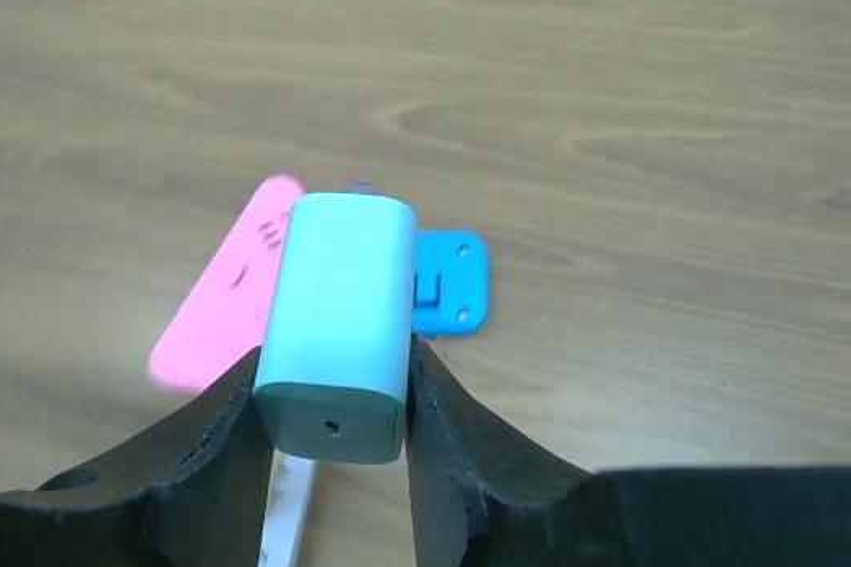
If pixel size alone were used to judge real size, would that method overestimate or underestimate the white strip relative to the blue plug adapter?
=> Underestimate
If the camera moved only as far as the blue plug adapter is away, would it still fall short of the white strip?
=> Yes
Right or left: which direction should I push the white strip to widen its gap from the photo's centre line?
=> Left
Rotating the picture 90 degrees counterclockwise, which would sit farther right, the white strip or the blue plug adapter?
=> The white strip
